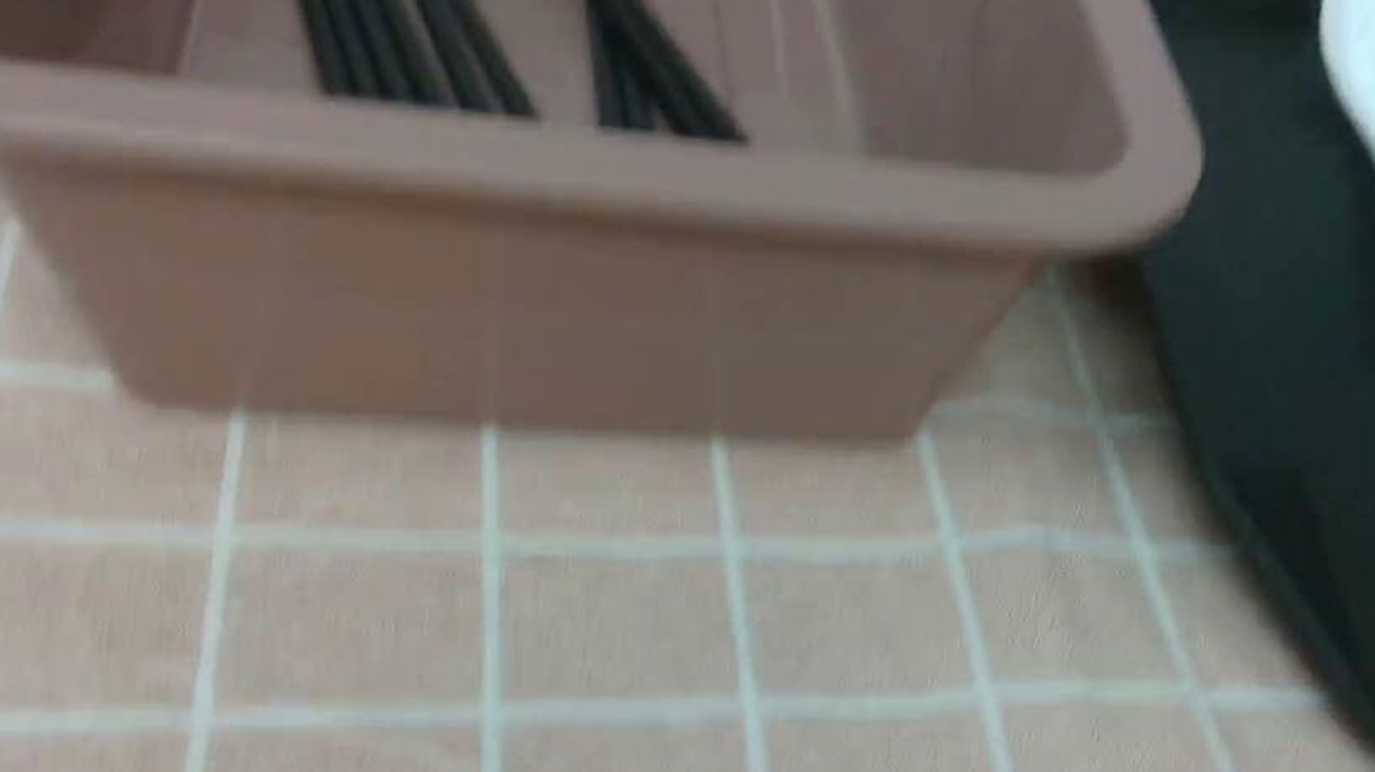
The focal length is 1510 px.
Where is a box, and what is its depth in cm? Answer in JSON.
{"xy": [503, 285], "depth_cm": 26.8}
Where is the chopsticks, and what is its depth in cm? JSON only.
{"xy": [384, 32], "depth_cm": 38.4}
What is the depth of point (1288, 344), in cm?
39.9
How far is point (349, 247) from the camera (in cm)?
25.4
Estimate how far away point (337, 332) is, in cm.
27.8
